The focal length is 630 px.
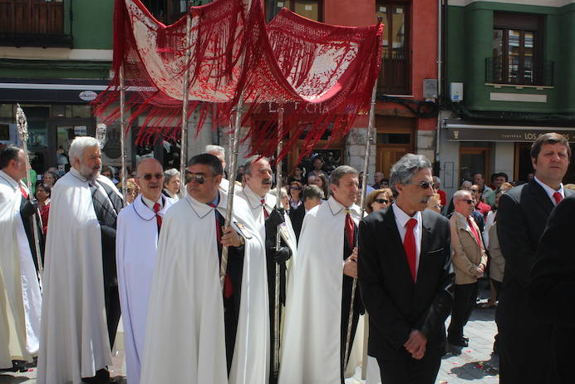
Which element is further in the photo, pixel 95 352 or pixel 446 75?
pixel 446 75

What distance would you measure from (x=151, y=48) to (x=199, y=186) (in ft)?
3.90

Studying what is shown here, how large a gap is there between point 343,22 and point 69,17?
6.54m

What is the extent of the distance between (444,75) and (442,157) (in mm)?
2213

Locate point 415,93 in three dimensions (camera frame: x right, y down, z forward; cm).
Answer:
(340, -260, 1672)

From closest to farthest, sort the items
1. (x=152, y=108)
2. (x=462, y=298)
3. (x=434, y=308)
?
(x=434, y=308) → (x=152, y=108) → (x=462, y=298)

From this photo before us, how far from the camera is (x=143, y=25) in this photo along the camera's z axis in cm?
459

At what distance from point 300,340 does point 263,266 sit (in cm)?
94

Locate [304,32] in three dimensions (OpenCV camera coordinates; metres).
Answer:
(0.13, -1.18, 4.70)

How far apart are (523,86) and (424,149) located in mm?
3389

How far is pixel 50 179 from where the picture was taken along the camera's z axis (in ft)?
36.4

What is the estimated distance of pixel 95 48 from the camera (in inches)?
573

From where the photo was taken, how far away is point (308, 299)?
5030mm

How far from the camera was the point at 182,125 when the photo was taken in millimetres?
4632

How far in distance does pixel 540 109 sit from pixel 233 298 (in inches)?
610

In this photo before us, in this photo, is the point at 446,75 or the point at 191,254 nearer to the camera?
the point at 191,254

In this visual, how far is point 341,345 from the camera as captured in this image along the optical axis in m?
4.86

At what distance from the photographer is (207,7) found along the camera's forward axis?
4.04 meters

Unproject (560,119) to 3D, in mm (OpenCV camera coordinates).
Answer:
(7424, -1975, 17135)

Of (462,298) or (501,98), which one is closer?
(462,298)

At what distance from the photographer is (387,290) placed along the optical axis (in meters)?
3.41

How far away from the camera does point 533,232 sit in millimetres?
3581

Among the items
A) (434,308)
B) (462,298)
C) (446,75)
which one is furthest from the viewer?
(446,75)
